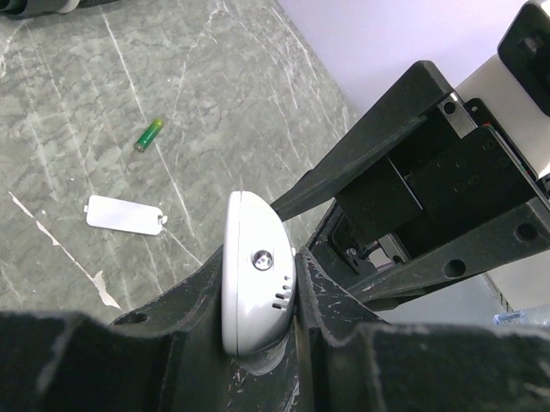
The distance between the lens and the spot at pixel (507, 169) is 160 mm.
Comparing how far the spot at pixel (17, 64) and the spot at pixel (74, 29) are from the camera, the nearer is the spot at pixel (17, 64).
The spot at pixel (519, 84) and the spot at pixel (507, 169) sit about 38 mm from each other.
The distance of the spot at pixel (74, 29) from the spot at pixel (371, 192) is about 335 mm.
Along the viewing axis, the spot at pixel (60, 267) lies beyond the spot at pixel (519, 84) by 108 mm.
Along the camera's viewing axis, the spot at pixel (371, 192) is 202 mm out.
In this image, the depth of the spot at pixel (546, 81) is roughly 145 mm.
